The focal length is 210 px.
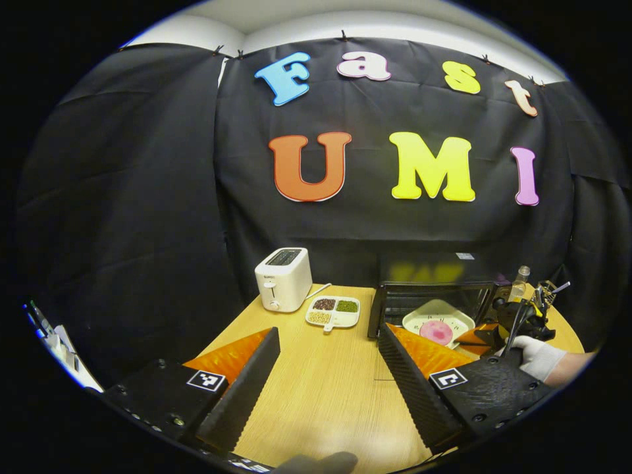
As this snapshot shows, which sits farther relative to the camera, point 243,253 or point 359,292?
point 243,253

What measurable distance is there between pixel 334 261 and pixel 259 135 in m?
0.649

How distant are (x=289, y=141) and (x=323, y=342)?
0.783 m

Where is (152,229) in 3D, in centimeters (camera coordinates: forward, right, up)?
(53.7, -54.0, 3.2)

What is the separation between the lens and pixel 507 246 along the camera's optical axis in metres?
0.618

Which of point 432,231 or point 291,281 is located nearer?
point 291,281

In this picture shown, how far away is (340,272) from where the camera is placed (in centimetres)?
80.8

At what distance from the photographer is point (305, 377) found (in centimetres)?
35.5

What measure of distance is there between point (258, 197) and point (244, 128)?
1.111ft

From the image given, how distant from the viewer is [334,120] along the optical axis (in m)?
0.705

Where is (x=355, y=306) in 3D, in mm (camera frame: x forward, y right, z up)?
(590, 117, -236)

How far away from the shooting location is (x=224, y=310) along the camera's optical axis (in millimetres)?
817

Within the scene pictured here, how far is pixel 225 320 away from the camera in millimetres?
822

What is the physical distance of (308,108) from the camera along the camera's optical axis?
70.6 centimetres

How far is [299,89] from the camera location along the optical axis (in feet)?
2.233

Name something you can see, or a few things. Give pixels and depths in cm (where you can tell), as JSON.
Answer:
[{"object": "dish", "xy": [438, 322]}, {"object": "white toaster", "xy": [284, 280], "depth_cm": 55.8}, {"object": "oven", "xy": [432, 286], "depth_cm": 36.6}, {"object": "divided snack tray", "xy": [333, 311], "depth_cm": 56.9}]

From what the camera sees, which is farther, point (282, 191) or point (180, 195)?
point (282, 191)

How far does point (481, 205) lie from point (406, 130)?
445 millimetres
